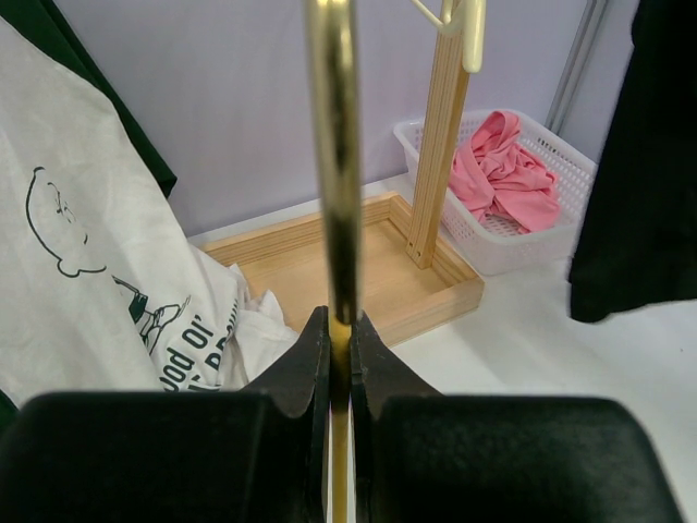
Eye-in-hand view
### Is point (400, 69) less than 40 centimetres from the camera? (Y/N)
N

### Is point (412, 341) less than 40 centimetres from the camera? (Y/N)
N

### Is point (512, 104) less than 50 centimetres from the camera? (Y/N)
N

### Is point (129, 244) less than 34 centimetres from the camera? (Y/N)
N

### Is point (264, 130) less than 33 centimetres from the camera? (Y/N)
N

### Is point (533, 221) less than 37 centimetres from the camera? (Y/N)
N

